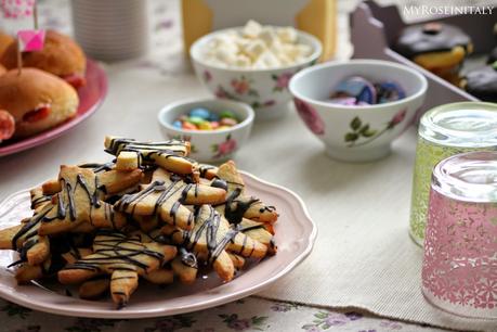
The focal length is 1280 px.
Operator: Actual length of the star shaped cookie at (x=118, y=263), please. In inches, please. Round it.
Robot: 3 inches
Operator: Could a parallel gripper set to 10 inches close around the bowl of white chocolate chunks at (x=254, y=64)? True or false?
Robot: True
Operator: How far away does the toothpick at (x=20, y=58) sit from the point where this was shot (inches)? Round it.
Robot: 46 inches
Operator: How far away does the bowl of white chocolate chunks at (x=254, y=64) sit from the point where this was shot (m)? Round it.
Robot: 1.27 metres
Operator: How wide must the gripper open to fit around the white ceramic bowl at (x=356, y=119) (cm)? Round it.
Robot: 11 centimetres
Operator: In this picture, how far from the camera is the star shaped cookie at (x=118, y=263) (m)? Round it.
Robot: 0.93 metres
